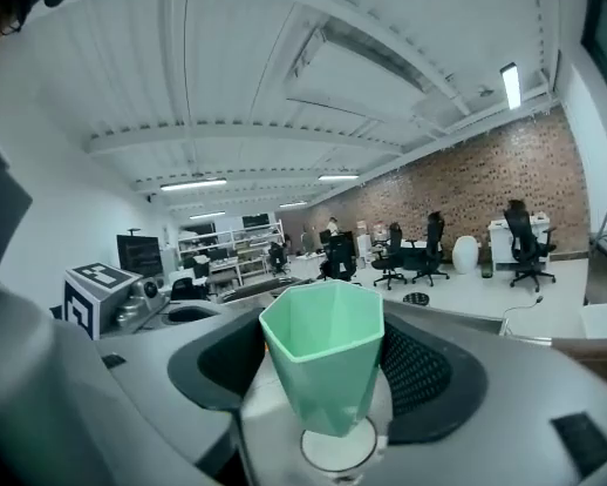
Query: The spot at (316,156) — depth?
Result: about 12.4 ft
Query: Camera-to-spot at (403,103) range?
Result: about 5.2 ft
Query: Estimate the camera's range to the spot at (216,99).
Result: about 5.1 ft
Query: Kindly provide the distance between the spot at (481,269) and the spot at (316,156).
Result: about 13.6 ft
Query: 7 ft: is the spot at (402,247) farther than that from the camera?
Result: yep
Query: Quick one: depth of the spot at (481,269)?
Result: about 7.7 ft
